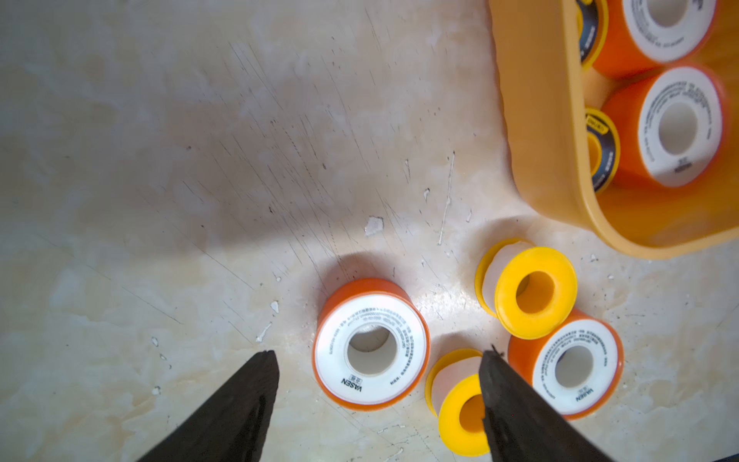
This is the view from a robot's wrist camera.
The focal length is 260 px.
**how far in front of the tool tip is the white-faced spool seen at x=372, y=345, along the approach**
About 59 millimeters

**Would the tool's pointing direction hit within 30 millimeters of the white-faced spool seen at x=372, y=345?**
No

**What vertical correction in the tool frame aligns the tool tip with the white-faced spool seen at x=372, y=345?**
60 millimeters down

